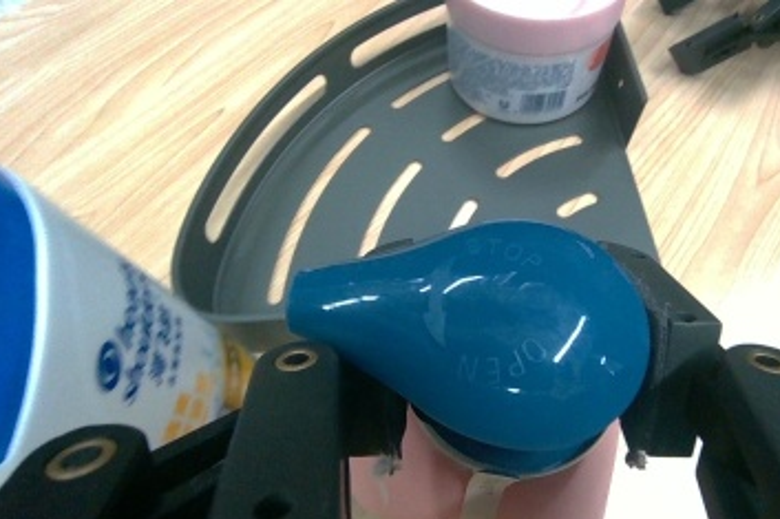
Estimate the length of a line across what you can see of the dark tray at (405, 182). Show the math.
Real size ≈ 22.8 cm
Edge pixels: (191, 208), (644, 100)
Size in pixels = √((644 - 191)² + (208 - 100)²) = 466 px
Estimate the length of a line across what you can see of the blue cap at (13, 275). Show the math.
Real size ≈ 4.4 cm
Edge pixels: (13, 188), (13, 436)
Size in pixels = 436 - 188 = 248 px
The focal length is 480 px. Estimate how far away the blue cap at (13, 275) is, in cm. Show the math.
Depth = focal length · real size / size in pixels = 480 · 4.4 / 248 = 8.5 cm
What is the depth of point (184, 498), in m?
0.064
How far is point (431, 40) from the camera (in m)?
0.309
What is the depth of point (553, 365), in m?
0.071
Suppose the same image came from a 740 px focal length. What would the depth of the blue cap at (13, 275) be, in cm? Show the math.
Depth = focal length · real size / size in pixels = 740 · 4.4 / 248 = 13.1 cm
